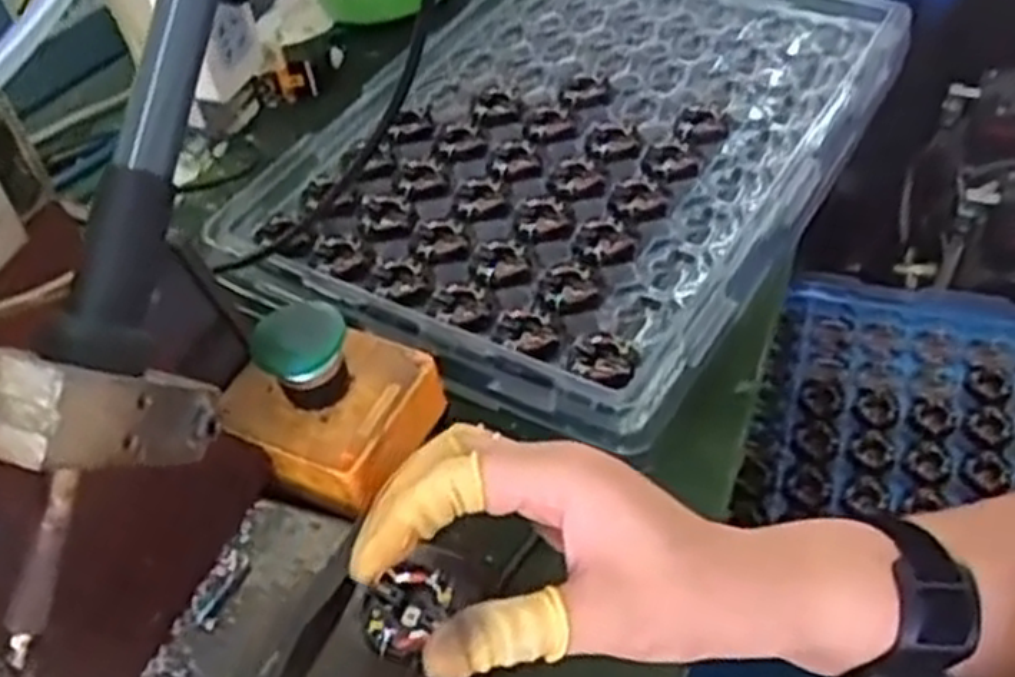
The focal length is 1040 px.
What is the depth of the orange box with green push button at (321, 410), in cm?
44.1
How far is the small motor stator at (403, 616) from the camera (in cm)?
32.5
